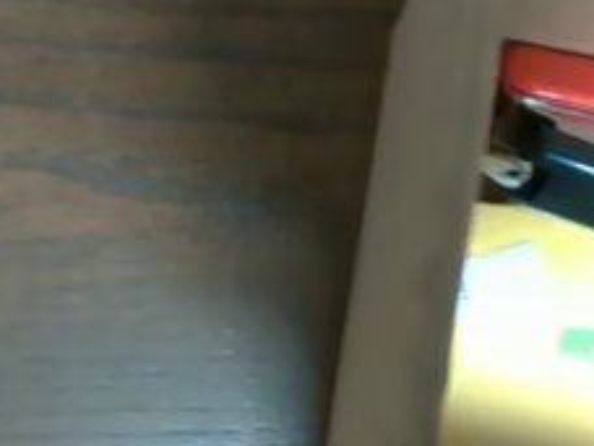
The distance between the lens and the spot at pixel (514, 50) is 7in.
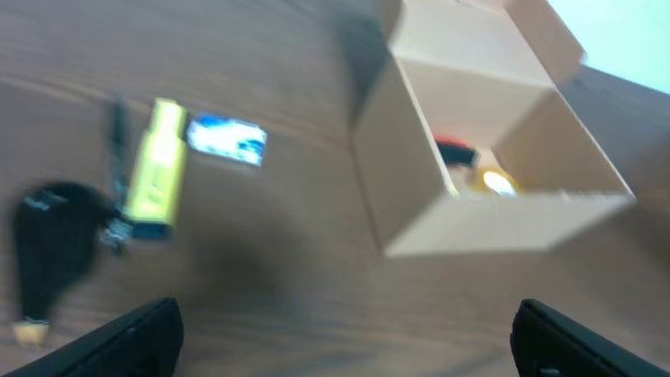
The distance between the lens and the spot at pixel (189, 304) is 9in.
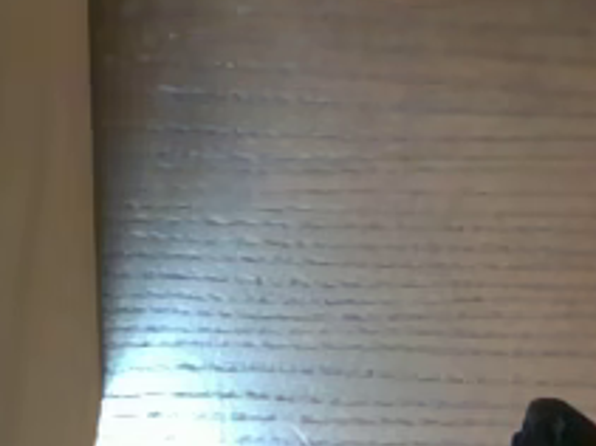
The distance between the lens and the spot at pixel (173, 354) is 7in.
